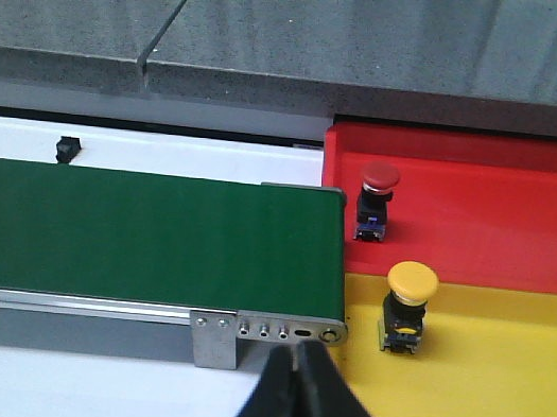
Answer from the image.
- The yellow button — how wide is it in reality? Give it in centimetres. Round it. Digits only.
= 4
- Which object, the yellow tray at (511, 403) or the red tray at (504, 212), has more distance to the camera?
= red tray
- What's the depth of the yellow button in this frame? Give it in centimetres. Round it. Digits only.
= 39
